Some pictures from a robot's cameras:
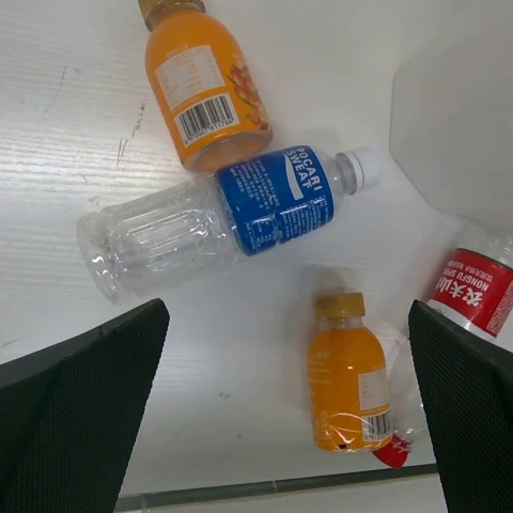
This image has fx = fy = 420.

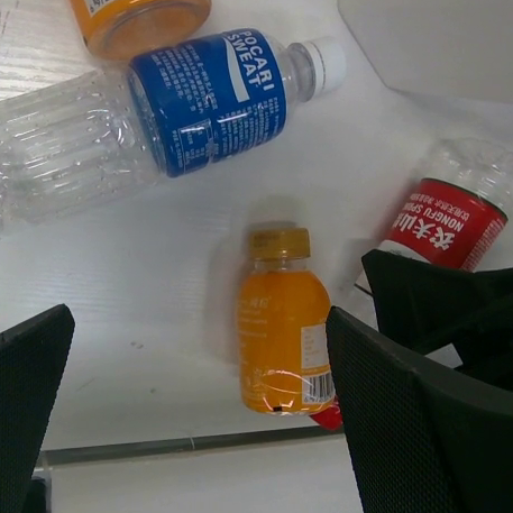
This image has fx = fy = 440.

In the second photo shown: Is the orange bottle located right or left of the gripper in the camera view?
Left
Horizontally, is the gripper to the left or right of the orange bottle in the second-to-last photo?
Left
